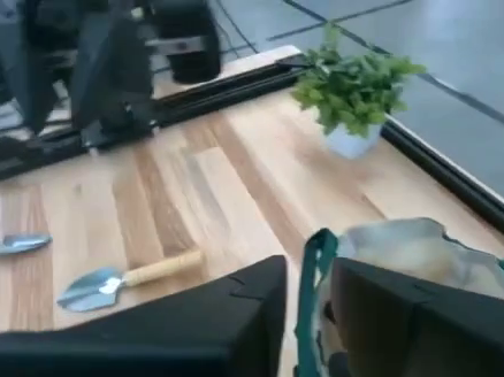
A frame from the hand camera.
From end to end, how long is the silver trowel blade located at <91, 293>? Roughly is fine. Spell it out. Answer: three inches
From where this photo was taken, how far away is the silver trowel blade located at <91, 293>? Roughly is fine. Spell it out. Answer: sixteen inches
